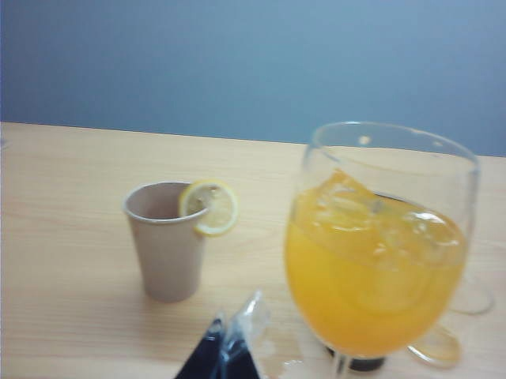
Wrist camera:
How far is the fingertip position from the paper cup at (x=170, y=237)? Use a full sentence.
Right now, the paper cup at (x=170, y=237) is 20.5 cm from the gripper tips.
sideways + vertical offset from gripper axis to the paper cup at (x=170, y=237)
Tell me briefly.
You'd move 6.5 cm to the left and 9.4 cm down.
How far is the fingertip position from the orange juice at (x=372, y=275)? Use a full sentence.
Right now, the orange juice at (x=372, y=275) is 6.7 cm from the gripper tips.
